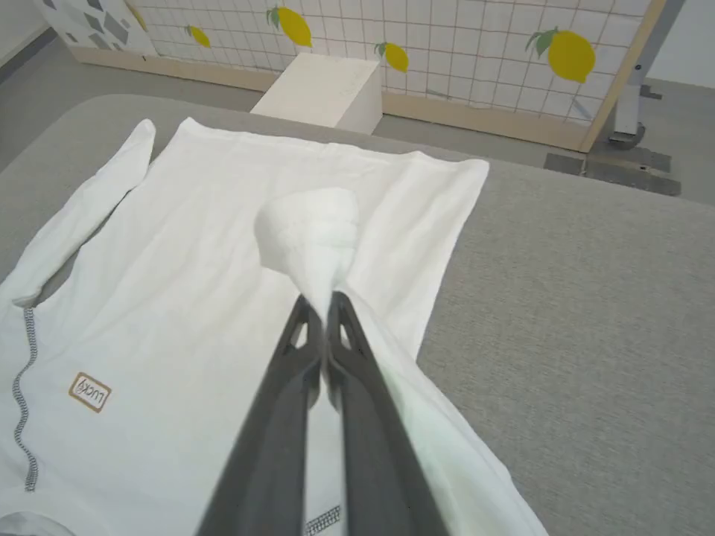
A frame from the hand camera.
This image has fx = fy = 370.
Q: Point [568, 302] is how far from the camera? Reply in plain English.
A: The camera is 287 mm from point [568, 302].
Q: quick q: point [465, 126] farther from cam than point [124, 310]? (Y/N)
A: Y.
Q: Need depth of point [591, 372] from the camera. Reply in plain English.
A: Somewhere near 259 mm.
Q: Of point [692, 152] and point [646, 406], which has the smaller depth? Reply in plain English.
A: Point [646, 406], I think.
